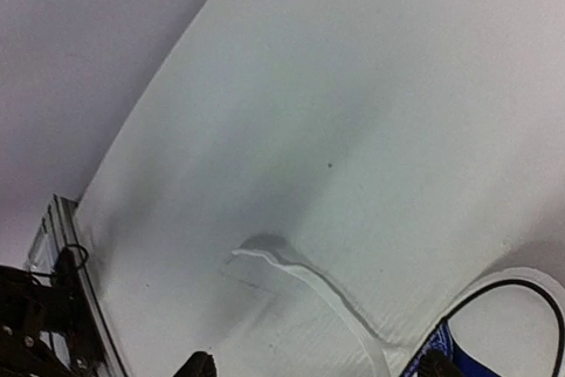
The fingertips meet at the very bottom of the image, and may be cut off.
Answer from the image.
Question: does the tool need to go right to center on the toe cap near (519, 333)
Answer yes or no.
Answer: yes

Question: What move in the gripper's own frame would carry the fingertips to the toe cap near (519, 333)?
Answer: 9.9 centimetres right / 6.4 centimetres down / 5.5 centimetres forward

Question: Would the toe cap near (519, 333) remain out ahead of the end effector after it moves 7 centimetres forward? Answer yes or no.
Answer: no

